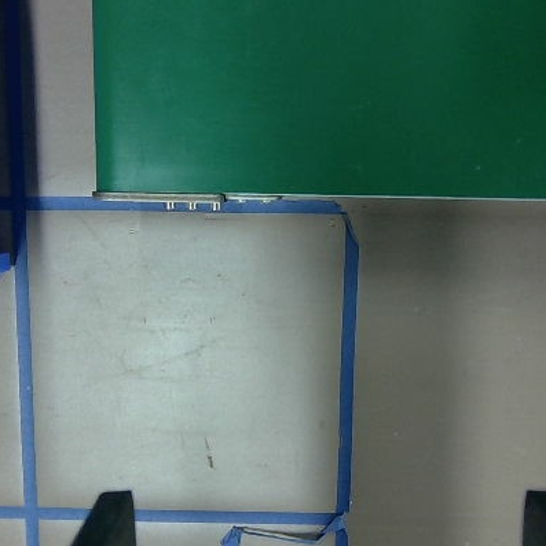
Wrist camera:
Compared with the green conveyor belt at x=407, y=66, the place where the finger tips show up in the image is lower.
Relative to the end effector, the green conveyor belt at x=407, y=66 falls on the right.
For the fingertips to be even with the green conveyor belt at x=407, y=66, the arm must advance 9 inches.
